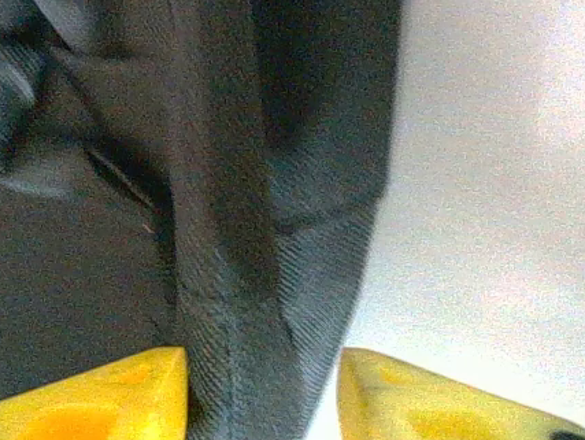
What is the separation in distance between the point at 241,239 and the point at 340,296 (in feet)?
0.144

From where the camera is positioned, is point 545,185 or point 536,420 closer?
point 536,420

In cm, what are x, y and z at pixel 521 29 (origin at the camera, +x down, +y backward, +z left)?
(-3.6, -10.2, -4.3)

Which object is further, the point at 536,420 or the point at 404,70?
the point at 404,70

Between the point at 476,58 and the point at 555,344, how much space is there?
60 millimetres

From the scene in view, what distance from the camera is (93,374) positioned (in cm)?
7.9

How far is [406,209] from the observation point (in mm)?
129

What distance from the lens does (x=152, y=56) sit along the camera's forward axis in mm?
128

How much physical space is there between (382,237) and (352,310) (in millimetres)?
19

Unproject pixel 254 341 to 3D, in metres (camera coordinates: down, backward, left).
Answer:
(0.021, -0.097, 0.007)

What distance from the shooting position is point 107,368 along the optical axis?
0.082m

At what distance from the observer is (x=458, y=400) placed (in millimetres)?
75

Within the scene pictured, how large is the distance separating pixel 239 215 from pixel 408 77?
0.055 m

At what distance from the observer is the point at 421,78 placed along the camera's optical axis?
0.385 feet

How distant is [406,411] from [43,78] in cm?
12.7

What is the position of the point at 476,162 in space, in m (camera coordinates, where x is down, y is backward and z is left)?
(-0.012, -0.115, -0.038)

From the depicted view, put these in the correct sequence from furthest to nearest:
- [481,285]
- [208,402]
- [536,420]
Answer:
[481,285], [208,402], [536,420]

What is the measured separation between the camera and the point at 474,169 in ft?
0.379

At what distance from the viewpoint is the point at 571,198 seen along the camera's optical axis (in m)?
0.104

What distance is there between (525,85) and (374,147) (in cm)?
3.1

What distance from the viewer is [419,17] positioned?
0.114 metres

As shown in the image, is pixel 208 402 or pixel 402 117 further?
pixel 402 117

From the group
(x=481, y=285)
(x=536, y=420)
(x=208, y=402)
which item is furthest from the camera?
(x=481, y=285)
